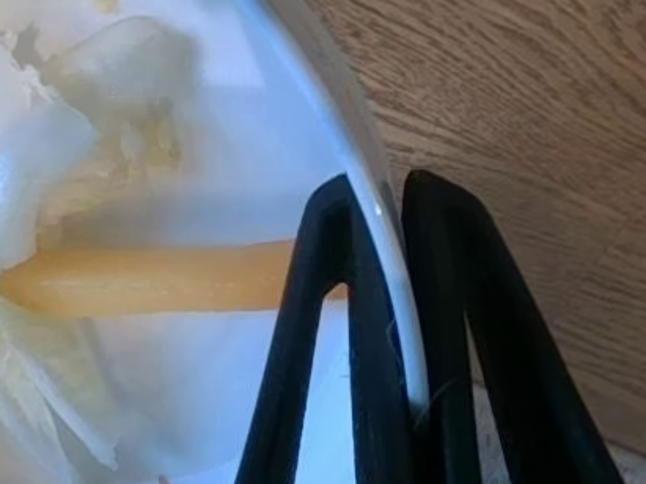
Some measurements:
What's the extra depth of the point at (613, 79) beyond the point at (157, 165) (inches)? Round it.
~15 inches
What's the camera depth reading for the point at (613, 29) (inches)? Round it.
~20 inches
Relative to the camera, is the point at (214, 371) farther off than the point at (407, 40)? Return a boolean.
false
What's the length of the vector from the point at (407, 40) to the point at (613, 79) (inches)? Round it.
~4 inches
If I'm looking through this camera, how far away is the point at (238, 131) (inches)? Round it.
~5 inches
